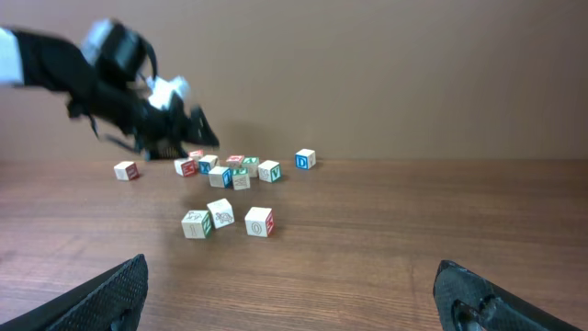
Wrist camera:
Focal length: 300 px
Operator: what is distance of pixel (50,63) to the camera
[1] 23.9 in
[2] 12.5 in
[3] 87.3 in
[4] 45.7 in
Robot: [2]
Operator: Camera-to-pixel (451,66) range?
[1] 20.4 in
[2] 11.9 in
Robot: [1]
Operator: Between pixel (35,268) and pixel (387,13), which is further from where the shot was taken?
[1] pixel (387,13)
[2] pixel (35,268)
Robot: [1]
